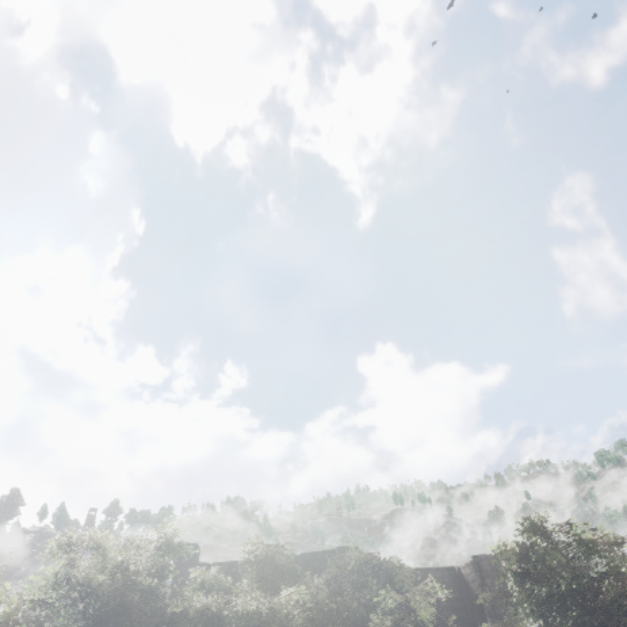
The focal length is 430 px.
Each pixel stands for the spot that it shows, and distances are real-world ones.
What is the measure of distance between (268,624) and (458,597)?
2492 cm

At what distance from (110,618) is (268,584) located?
6490 mm

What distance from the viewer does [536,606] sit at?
775 inches

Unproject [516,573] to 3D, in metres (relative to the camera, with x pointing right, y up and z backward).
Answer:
(7.82, -10.35, -18.58)

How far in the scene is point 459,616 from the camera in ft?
108

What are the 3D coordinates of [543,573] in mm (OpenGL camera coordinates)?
(8520, -9924, -17913)

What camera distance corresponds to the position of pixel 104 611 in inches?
517

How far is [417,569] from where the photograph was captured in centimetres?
3443

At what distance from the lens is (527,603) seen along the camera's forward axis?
58.2 feet

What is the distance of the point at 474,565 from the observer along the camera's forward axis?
30.9 meters

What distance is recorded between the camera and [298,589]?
1514 centimetres

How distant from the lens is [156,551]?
14315 millimetres

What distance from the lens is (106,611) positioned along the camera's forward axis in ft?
43.8

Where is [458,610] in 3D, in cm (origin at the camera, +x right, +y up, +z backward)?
(993, -2126, -3323)
